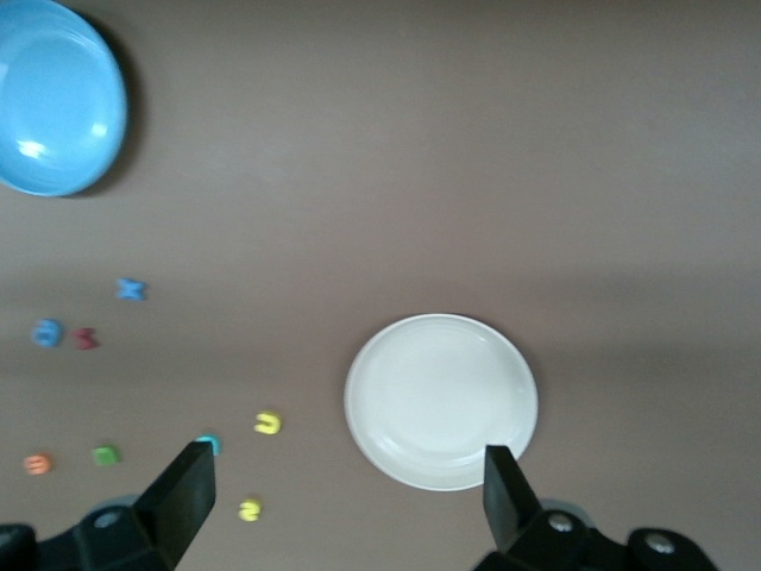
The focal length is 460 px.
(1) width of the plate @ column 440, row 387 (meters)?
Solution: I'd put it at 0.20m.
